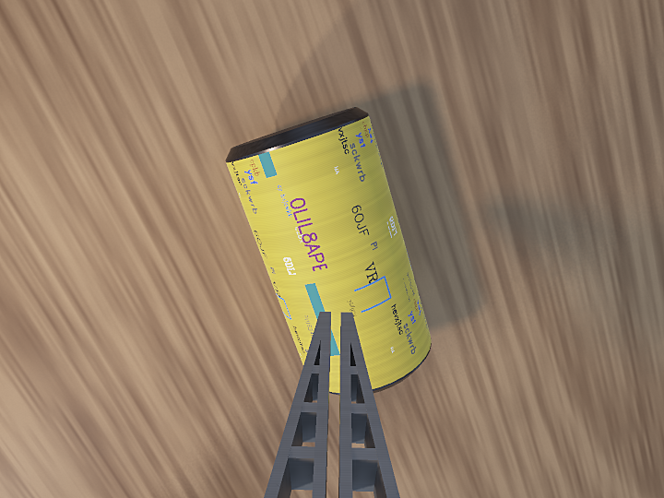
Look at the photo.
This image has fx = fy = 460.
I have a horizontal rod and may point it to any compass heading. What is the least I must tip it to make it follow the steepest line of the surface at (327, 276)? 10°
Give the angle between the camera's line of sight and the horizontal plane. 73°
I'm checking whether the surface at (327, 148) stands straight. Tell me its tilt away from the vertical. 73°
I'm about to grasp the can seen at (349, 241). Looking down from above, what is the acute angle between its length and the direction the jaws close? 72°
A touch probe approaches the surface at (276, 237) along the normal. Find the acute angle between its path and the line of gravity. 40°
